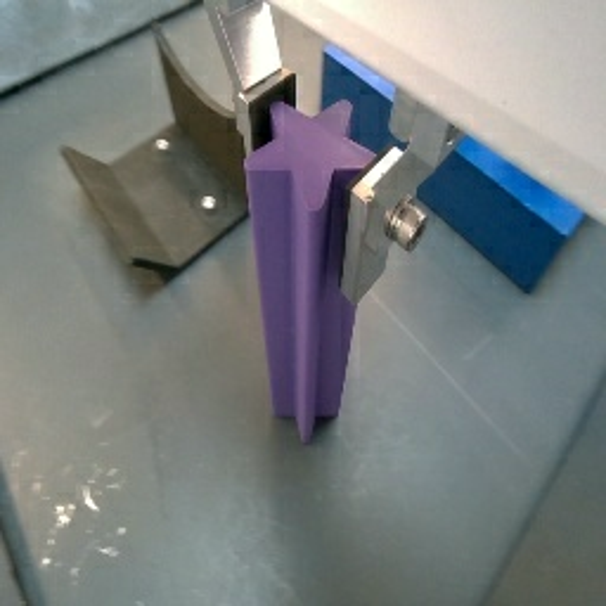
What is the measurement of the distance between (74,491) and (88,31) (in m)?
0.385

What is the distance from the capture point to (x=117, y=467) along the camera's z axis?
22.5cm

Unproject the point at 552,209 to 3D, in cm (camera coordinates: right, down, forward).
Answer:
(17.2, -4.7, 24.6)

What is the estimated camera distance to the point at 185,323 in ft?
0.880

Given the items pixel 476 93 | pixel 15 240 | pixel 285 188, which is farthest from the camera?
pixel 15 240

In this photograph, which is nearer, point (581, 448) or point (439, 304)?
point (581, 448)

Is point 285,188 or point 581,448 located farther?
point 581,448

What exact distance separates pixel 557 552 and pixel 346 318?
144 millimetres

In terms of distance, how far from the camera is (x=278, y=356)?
7.30 inches

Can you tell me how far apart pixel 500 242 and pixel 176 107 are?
288 mm

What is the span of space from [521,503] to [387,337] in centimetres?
10.8

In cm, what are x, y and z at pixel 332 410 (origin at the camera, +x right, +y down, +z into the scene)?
(2.2, 5.0, 22.7)

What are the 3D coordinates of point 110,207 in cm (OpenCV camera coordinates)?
(-13.9, -5.4, 27.5)

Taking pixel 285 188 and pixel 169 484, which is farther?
pixel 169 484

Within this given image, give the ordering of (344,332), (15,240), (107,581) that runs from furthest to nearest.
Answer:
(15,240), (107,581), (344,332)

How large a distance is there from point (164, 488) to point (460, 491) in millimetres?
176

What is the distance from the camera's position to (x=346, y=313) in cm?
16.0

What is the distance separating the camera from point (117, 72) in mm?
406

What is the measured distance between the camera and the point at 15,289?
28.2 centimetres

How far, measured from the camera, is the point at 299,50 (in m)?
0.421

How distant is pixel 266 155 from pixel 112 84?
1.190 feet

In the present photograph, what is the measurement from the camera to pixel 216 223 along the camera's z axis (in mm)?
301

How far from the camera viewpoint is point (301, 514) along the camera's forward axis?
213 mm
